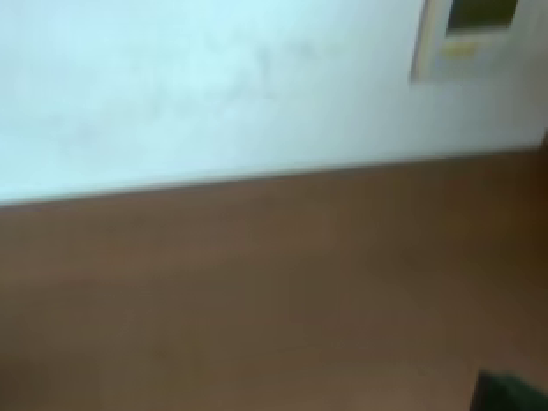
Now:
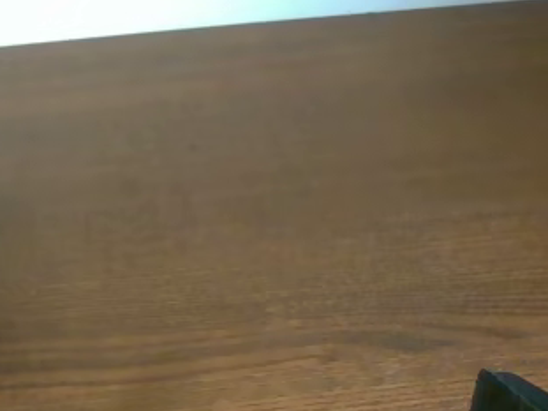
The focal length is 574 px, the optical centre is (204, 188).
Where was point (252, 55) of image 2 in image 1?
[245, 218]
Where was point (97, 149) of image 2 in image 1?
[137, 317]
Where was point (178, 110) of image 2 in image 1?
[192, 278]
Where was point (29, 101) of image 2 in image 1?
[82, 265]
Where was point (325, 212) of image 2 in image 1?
[291, 381]
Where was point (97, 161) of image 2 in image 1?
[138, 329]
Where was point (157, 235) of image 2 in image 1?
[182, 399]
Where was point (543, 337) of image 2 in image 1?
out of view
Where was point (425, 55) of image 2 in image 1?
[373, 220]
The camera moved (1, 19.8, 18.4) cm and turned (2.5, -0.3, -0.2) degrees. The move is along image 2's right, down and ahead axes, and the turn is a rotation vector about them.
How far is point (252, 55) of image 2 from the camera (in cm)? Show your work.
In image 1: (245, 218)
Lens distortion: small
Corrected for the turn = (245, 218) rotated by (-2.5, 0.3, 0.2) degrees = (248, 243)
Disparity in y = 243 - 55 = 188 px
Pixels from centre = 243 - 188 = 55 px
Depth = (focal length * move down - pixels from centre * move ahead) / disparity = (574 * 19.8 - 55 * 18.4) / 188 = (11365.2 - 1012) / 188 = 10353.2 / 188 = 55.1 cm
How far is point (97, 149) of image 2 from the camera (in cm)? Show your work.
In image 1: (137, 317)
Lens distortion: small
Corrected for the turn = (137, 317) rotated by (-2.5, 0.3, 0.2) degrees = (139, 343)
Disparity in y = 343 - 149 = 194 px
Pixels from centre = 343 - 188 = 155 px
Depth = (focal length * move down - pixels from centre * move ahead) / disparity = (574 * 19.8 - 155 * 18.4) / 194 = (11365.2 - 2852) / 194 = 8513.2 / 194 = 43.9 cm
